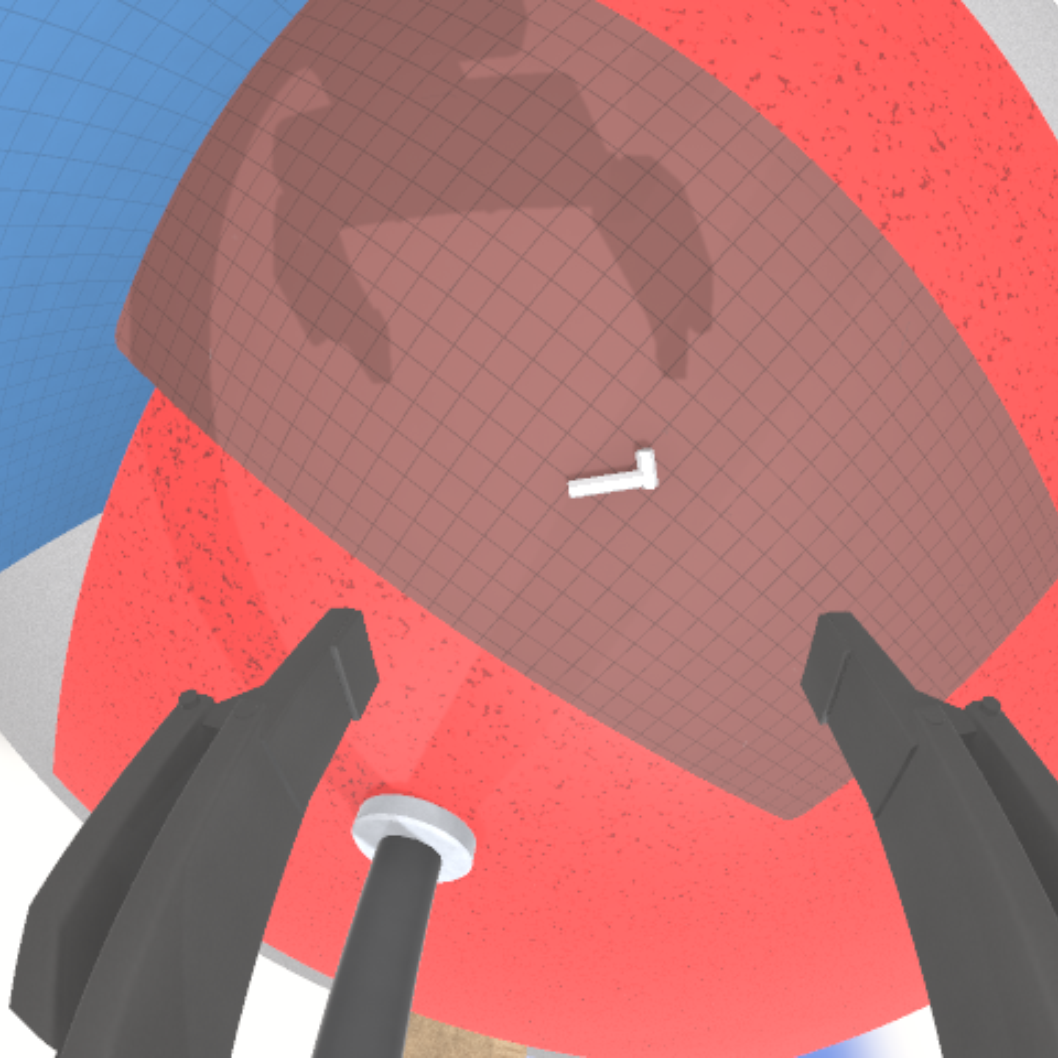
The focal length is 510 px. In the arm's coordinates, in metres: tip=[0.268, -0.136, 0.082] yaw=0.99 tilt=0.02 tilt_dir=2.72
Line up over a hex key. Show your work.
Hex key: pixel (622, 479)
Where the gripper would land: (592, 498)
Error right in the picture ≈ 0.012 m
Error up in the picture ≈ 0.010 m
Picture right, in the arm's axes = (cos(yaw), sin(yaw)) = (cos(0.99), sin(0.99)) = (0.549, 0.836)
Picture up, in the arm's axes = (-sin(yaw), cos(yaw)) = (-0.836, 0.549)
Move = error right × picture right + error up × picture up = 0.012 × (0.549, 0.836) + 0.010 × (-0.836, 0.549) = (-0.002, 0.016) m
Target = tip + move = (0.268, -0.136) + (-0.002, 0.016) = (0.266, -0.120) m
Distance to move = √((-0.002)² + 0.016²) = 0.016 m
Already lined up (within 0.02 m)? 0.016 < 0.02, so yes
